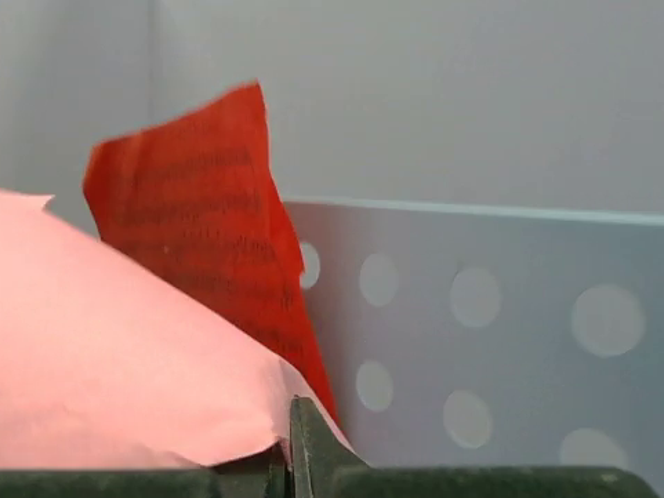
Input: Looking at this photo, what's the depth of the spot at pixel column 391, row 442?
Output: 23.1 cm
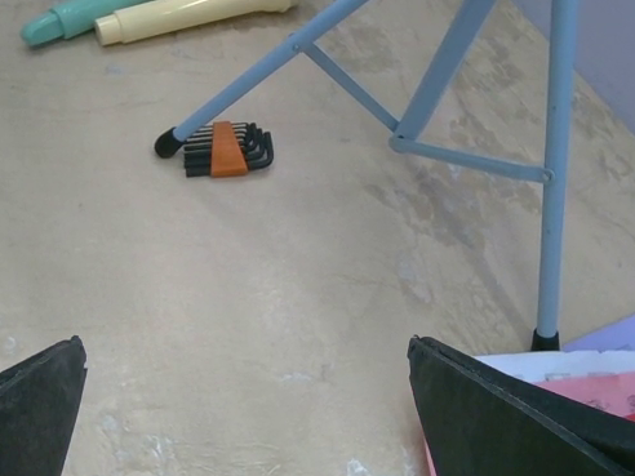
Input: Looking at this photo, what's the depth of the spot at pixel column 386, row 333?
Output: 43.9 cm
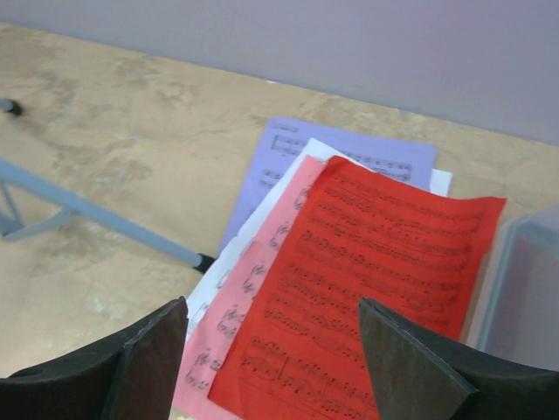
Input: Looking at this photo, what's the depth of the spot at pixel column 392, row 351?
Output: 10.5 cm
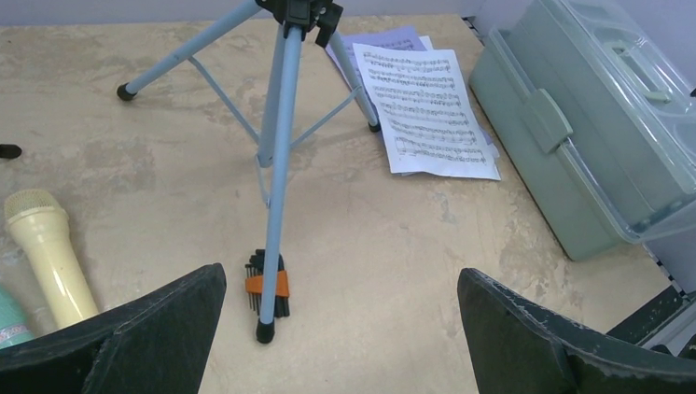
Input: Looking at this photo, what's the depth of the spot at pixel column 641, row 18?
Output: 67.1 cm
